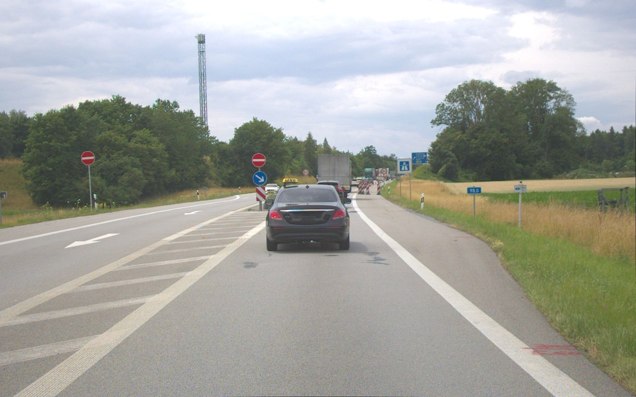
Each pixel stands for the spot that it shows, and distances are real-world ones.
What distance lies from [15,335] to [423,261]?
36.4 feet

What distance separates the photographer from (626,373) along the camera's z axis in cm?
877

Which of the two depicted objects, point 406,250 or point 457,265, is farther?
point 406,250

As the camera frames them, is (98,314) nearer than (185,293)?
Yes

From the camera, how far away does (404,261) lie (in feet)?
70.4

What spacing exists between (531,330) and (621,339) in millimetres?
1805

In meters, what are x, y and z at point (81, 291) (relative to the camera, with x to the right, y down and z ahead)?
(-3.21, 1.32, 15.52)

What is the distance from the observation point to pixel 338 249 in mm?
24536

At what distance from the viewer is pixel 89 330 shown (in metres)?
11.5

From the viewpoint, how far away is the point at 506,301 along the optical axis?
47.1 ft

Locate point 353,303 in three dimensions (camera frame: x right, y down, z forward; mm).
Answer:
(461, 1342, 14056)

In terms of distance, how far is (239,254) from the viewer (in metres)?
22.9

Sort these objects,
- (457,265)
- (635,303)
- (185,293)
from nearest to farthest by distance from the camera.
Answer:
(635,303)
(185,293)
(457,265)

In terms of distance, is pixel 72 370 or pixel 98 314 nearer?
pixel 72 370

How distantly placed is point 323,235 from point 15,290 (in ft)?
28.2

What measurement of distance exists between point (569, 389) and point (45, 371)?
4.05 metres

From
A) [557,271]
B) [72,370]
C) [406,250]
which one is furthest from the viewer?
[406,250]

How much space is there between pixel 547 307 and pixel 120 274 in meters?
7.65

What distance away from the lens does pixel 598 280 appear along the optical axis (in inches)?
609

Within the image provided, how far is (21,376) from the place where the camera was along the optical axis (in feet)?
28.8

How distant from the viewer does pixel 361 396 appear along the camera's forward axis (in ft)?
26.3

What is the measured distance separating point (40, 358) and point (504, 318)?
5.40 m

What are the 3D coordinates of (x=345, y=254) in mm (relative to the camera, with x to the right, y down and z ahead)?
(610, 1217, 23034)
